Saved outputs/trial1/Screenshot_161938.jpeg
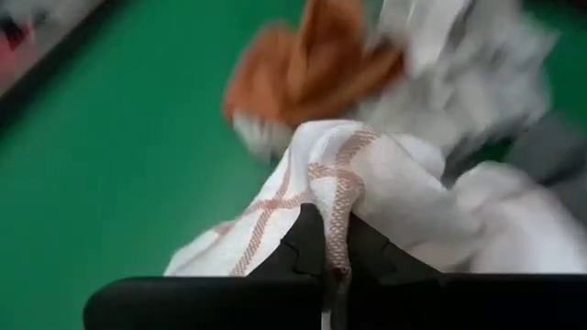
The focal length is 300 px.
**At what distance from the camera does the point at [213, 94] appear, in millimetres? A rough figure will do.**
340

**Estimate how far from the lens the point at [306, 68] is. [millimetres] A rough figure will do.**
290

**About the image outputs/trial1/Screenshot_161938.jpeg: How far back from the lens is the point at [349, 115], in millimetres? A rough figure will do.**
294

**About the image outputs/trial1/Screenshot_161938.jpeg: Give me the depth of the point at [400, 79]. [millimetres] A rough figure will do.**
303

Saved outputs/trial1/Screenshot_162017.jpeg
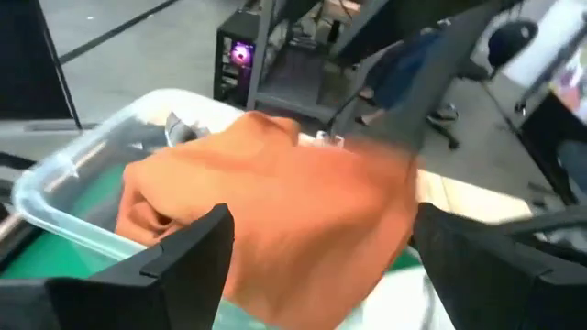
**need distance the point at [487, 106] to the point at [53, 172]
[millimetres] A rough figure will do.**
3587

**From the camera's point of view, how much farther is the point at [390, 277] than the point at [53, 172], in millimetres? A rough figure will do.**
104

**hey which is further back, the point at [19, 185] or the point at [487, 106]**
point at [487, 106]

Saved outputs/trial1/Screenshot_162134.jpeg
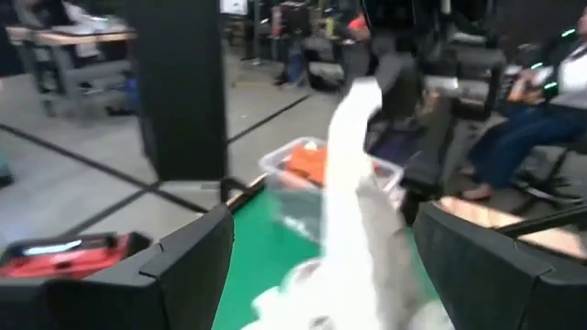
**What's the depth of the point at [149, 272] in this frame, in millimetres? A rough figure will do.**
60

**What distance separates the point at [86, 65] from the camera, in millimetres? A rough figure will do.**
2797

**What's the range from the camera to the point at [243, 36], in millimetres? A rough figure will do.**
5023

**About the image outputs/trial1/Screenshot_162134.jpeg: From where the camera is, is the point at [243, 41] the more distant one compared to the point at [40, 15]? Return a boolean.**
true

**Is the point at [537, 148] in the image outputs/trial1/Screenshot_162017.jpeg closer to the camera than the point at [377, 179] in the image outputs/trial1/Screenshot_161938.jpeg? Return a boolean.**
false

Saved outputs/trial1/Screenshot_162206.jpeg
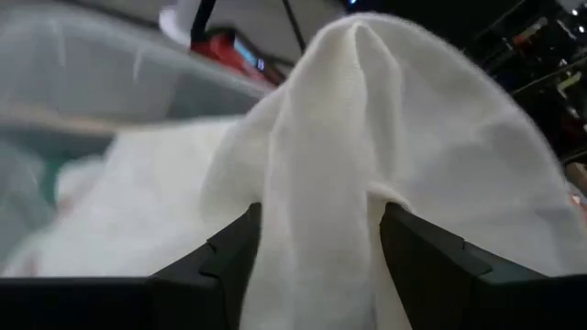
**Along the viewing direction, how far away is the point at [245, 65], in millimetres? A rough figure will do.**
1186

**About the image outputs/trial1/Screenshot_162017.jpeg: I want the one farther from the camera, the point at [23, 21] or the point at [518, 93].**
point at [518, 93]

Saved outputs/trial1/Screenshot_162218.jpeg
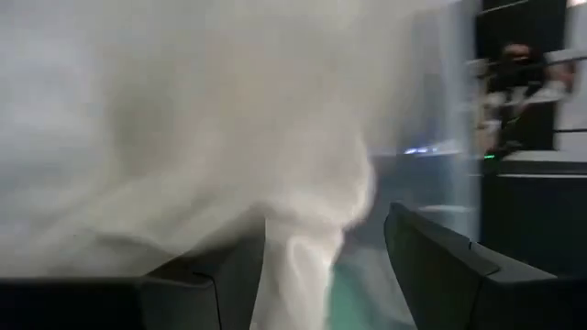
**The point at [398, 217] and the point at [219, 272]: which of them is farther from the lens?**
point at [398, 217]

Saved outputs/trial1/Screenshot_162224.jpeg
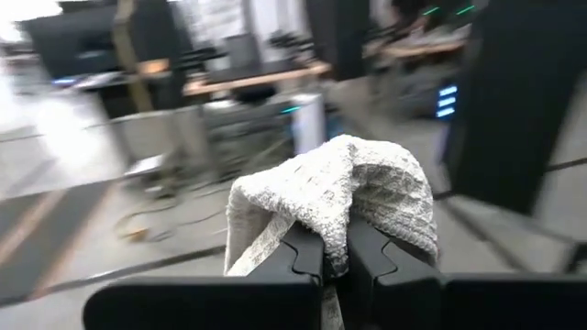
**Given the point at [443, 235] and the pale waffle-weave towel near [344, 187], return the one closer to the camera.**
pale waffle-weave towel near [344, 187]

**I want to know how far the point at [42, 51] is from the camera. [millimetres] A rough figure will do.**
2402

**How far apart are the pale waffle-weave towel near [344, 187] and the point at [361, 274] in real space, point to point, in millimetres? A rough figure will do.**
30

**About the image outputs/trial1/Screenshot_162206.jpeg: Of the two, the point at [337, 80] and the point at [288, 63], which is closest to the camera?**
point at [337, 80]

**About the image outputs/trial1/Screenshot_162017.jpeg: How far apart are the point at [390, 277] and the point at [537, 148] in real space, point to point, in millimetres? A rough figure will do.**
2749

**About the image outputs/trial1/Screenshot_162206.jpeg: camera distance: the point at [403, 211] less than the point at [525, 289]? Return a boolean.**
false

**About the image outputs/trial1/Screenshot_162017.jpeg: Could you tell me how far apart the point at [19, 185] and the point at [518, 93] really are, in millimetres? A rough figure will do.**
3743

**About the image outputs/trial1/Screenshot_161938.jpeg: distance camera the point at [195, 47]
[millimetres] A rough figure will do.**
366

